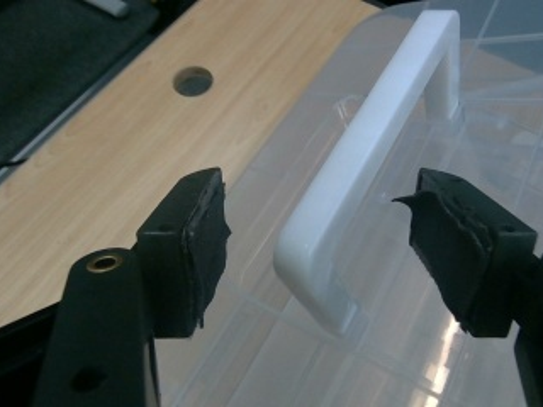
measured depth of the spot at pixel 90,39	142.6cm
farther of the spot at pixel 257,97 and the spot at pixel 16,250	the spot at pixel 257,97
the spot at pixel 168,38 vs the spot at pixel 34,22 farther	the spot at pixel 34,22
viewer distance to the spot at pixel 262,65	47.4cm
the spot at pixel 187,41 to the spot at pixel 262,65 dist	10.8cm
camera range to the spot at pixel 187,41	49.4cm
